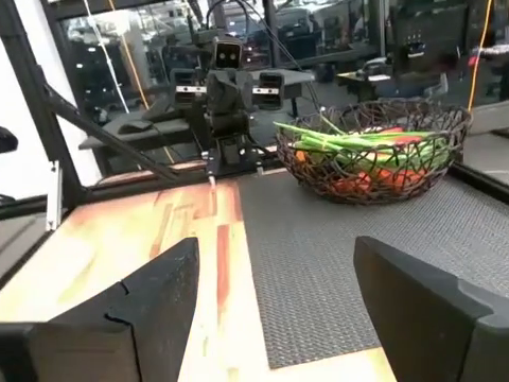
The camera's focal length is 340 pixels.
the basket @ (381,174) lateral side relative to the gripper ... right
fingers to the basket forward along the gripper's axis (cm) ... 37.2
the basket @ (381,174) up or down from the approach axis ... down
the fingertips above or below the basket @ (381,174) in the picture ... below
